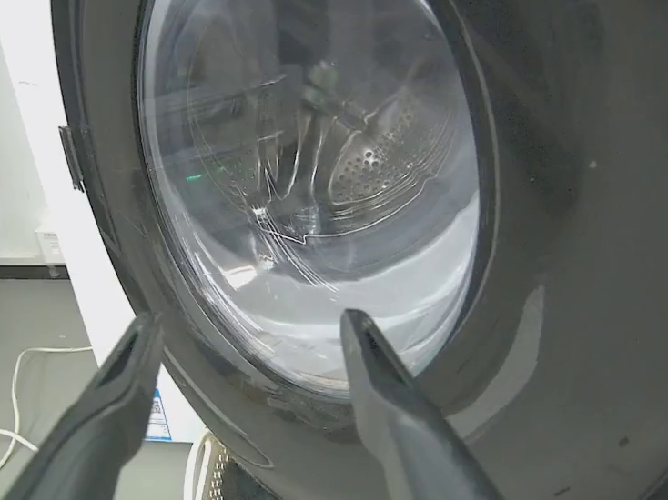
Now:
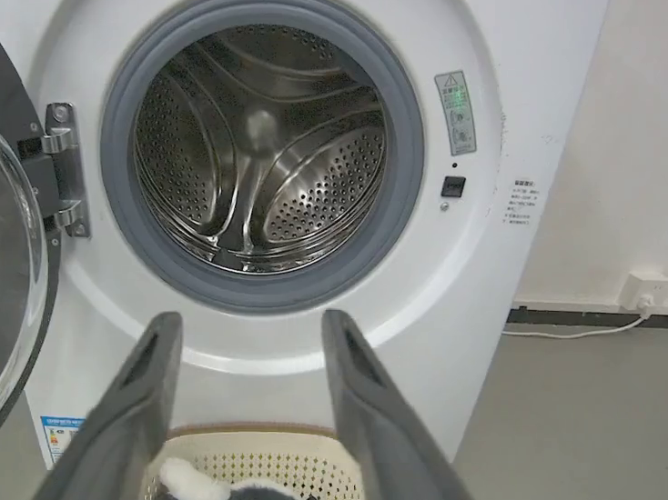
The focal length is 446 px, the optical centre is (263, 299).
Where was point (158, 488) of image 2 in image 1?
[229, 456]
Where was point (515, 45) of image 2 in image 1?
out of view
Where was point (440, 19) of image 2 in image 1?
out of view
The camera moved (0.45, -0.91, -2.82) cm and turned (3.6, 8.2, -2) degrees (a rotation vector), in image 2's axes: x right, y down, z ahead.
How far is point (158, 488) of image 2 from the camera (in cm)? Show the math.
Same point in image 1: (229, 456)
Lens distortion: small
With the camera's turn undone = (229, 456) rotated by (-3.6, -8.2, 2) degrees = (156, 490)
Parallax in x = 156 - 158 = -2 px, too small to triangulate
Depth by eye ≈ 54.1 cm
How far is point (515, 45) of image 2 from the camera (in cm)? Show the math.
Same point in image 1: out of view, so can't triangulate
Depth by eye ≈ 38.6 cm
